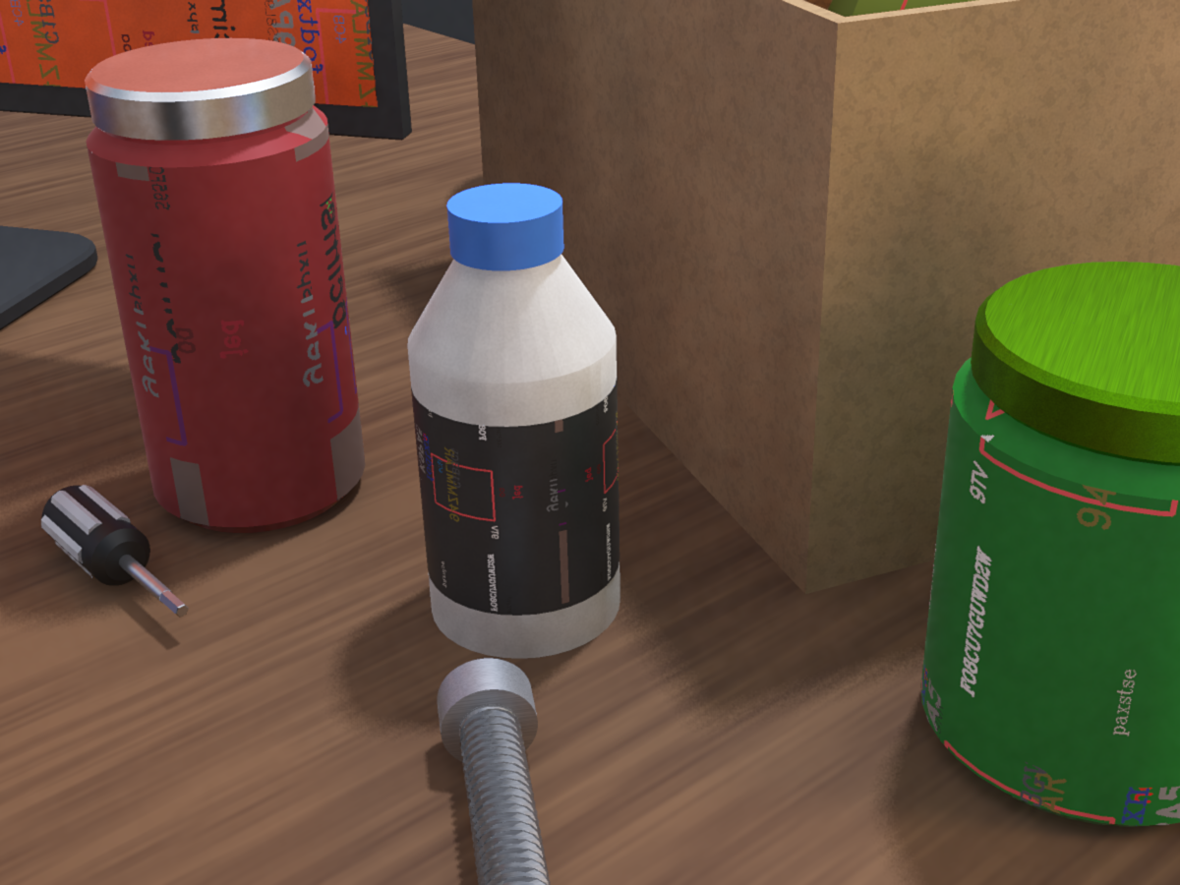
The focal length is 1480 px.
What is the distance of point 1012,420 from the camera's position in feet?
1.081

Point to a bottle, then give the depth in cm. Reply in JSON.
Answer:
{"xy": [516, 434], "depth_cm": 38.7}

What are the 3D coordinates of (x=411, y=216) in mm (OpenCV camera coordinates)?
(-89, -113, 741)

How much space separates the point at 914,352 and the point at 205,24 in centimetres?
28.5

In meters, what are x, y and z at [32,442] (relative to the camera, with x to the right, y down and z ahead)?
(-0.204, 0.000, 0.542)

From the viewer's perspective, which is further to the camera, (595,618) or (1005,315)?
(595,618)

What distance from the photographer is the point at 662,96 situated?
471 millimetres

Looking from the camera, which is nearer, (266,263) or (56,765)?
(56,765)

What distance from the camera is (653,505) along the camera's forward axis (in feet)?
1.619

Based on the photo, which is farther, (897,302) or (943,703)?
(897,302)

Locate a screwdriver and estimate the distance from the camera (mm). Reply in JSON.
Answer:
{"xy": [103, 541], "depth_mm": 448}

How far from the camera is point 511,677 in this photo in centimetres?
37.8

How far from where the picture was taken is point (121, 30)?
0.545m

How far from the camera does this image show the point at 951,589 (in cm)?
36.0

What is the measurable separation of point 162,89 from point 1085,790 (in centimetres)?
30.5

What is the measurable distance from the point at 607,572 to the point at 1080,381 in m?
0.158

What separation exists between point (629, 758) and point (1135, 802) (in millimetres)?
123

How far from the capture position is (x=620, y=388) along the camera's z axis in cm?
56.0

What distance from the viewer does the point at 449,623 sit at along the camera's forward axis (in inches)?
16.85
